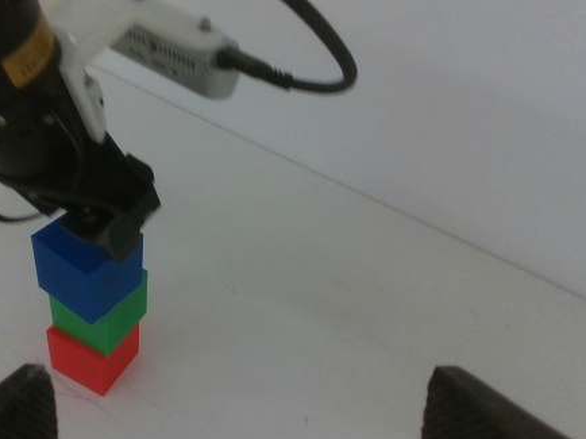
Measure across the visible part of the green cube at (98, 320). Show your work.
Real size: about 6.4 cm
Opposite edges: (63, 330), (146, 307)
Apparent size = sqrt((146 - 63)^2 + (330 - 307)^2) = 86 px
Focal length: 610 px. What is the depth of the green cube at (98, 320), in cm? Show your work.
Depth = focal length * real size / apparent size = 610 * 6.4 / 86 = 45.4 cm
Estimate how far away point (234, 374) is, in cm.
52.0
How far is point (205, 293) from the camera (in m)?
0.58
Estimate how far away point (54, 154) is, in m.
0.29
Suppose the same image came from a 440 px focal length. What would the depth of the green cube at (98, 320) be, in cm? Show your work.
Depth = focal length * real size / apparent size = 440 * 6.4 / 86 = 32.7 cm
